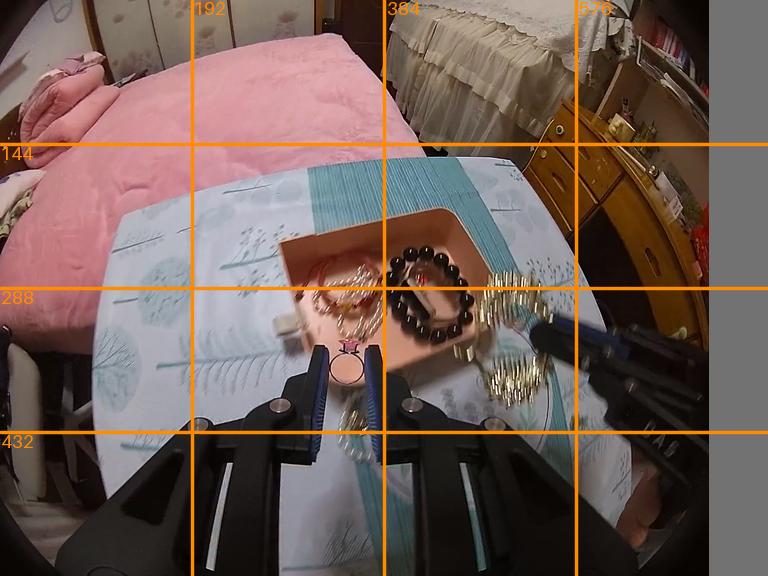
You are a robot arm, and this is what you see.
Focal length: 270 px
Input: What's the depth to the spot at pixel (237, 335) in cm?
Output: About 23.9 centimetres.
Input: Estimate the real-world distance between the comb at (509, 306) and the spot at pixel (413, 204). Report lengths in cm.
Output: About 21.9 centimetres.
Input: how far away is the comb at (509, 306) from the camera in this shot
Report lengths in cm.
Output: About 13.2 centimetres.
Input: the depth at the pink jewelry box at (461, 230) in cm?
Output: About 25.6 centimetres.
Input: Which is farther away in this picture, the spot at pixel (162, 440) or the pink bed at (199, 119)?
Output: The pink bed at (199, 119).
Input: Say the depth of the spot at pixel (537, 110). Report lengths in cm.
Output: About 71.3 centimetres.
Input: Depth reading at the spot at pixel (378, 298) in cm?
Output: About 25.7 centimetres.
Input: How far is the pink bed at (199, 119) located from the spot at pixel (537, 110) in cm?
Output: About 121.7 centimetres.
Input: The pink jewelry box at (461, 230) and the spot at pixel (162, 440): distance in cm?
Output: About 36.5 centimetres.
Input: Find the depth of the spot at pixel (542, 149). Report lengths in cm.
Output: About 73.7 centimetres.
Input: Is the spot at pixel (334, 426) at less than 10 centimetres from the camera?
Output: No.
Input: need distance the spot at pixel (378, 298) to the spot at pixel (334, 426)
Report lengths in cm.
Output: About 12.4 centimetres.
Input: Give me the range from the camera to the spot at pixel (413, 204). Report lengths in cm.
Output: About 32.3 centimetres.
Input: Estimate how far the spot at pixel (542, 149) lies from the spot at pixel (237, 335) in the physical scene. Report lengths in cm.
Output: About 110.5 centimetres.
